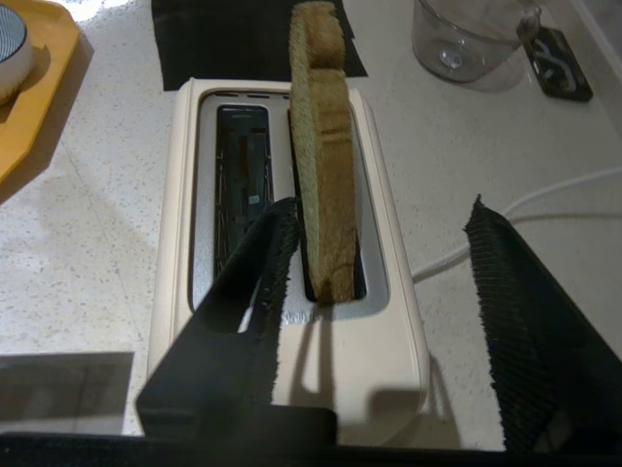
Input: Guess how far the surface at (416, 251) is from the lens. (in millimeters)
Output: The distance from the camera to the surface at (416, 251) is 424 millimeters.
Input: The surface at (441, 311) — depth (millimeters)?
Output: The surface at (441, 311) sits 394 millimeters from the camera.
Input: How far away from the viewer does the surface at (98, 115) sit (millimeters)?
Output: The surface at (98, 115) lies at roughly 432 millimeters from the camera.
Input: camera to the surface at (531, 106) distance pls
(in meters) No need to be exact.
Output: The estimated depth of the surface at (531, 106) from the camera is 0.58 meters.
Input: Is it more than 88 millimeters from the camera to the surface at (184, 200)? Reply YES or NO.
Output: YES
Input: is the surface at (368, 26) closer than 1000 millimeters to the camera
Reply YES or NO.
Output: YES
